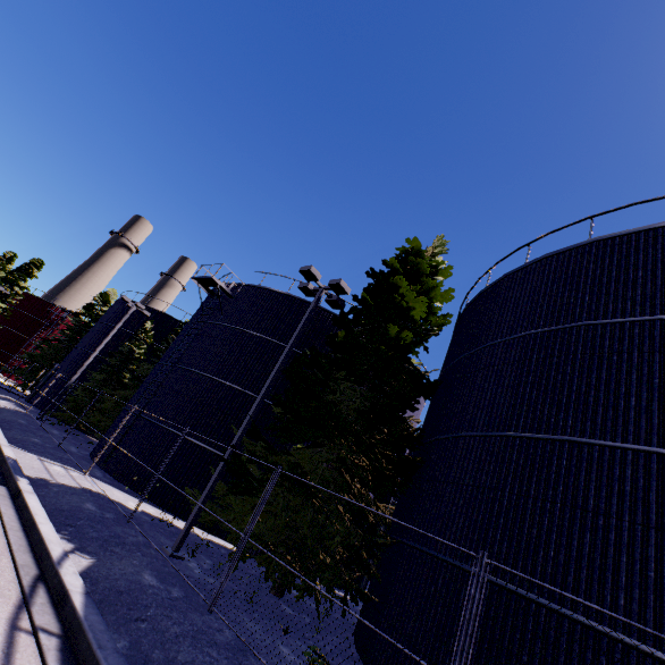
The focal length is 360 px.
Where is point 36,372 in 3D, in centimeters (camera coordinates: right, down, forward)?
(-3159, 429, 4003)

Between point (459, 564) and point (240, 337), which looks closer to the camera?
point (459, 564)

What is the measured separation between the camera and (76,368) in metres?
34.1

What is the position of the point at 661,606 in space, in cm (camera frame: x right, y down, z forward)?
(504, 420, 551)

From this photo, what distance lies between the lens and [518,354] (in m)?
10.1

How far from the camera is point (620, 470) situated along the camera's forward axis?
680cm

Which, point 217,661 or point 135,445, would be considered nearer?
point 217,661

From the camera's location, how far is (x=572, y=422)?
7852mm

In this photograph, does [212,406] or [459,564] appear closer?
[459,564]

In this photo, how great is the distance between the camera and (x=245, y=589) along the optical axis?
10737mm

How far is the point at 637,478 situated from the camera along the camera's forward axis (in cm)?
656

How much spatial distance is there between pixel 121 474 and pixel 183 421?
3.37 meters

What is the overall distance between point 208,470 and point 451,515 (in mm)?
11907

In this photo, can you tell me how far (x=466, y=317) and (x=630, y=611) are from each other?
10.3 meters

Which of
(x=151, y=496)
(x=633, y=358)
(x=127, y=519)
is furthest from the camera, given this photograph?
(x=151, y=496)

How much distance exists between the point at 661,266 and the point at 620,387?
3.44 meters

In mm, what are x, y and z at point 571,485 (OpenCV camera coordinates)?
(4790, 3056, 7202)

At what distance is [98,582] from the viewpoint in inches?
282

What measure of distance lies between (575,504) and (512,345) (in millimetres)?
4655

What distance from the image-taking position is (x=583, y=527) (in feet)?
21.9

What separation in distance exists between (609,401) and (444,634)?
19.6 feet

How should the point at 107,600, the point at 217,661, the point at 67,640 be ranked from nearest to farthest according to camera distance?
the point at 67,640, the point at 217,661, the point at 107,600

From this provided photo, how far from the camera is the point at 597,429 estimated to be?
745 cm
